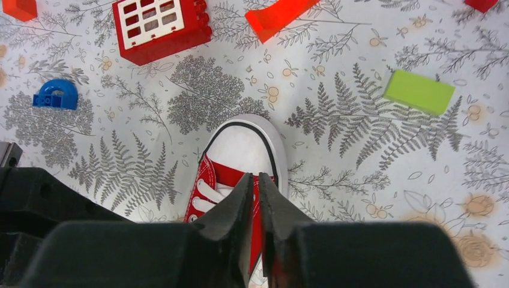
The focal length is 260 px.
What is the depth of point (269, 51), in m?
0.274
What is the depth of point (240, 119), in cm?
23.3
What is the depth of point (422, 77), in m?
0.237
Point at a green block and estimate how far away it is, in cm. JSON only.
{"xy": [412, 90], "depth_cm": 22.9}
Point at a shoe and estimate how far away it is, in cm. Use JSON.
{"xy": [244, 150], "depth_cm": 22.9}
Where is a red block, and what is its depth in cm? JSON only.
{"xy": [161, 26], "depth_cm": 26.9}
